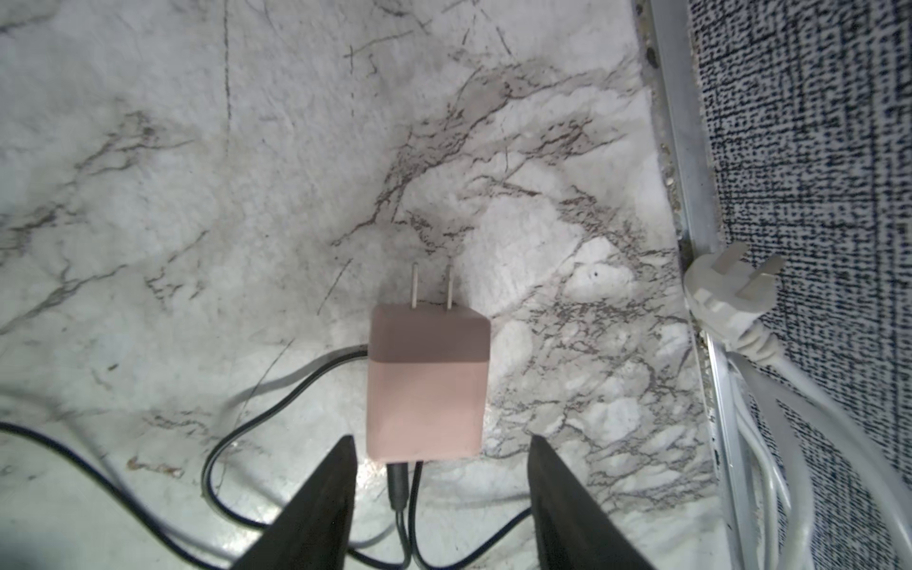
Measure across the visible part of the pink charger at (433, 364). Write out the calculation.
True size ~ 3.9 cm
Edges: (368, 363), (488, 365)
Apparent size = sqrt((488 - 368)**2 + (365 - 363)**2) = 120 px
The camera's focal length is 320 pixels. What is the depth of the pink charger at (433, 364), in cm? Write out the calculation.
Depth = focal length * true size / apparent size = 320 * 3.9 / 120 = 10.4 cm
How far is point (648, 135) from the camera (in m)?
0.14
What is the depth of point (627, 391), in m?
0.16
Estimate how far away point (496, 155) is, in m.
0.13
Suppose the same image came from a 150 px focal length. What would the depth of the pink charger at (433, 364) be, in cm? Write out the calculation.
Depth = focal length * true size / apparent size = 150 * 3.9 / 120 = 4.9 cm
